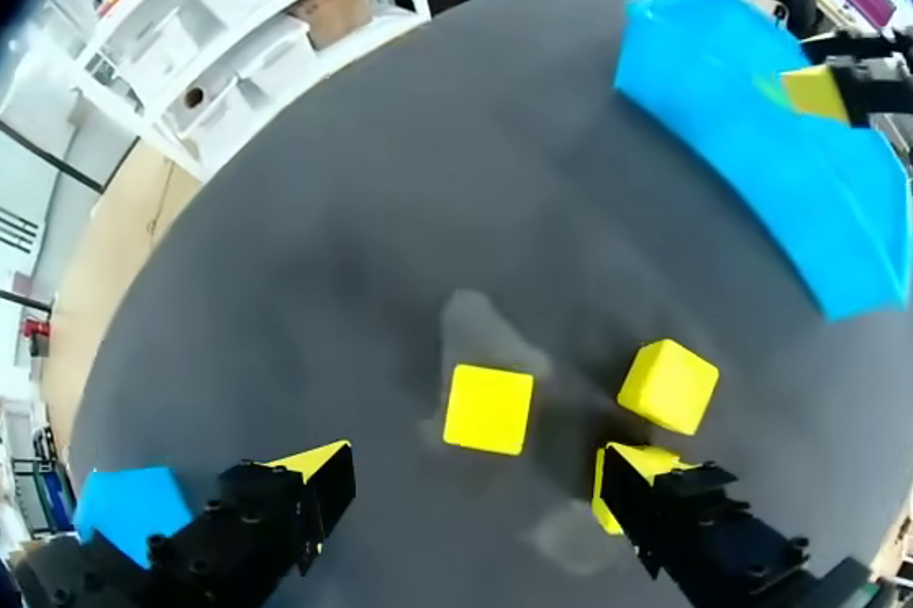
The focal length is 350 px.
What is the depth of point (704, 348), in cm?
15.1
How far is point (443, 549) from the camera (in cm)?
14.4
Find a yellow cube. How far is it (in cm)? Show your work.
Pixel: (487, 408)
Edge pixels: (447, 402), (528, 416)
Apparent size = sqrt((528 - 447)**2 + (416 - 402)**2) = 82 px
Real size ~ 3.1 cm
Depth = focal length * real size / apparent size = 350 * 3.1 / 82 = 13.2 cm
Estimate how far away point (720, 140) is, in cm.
14.2
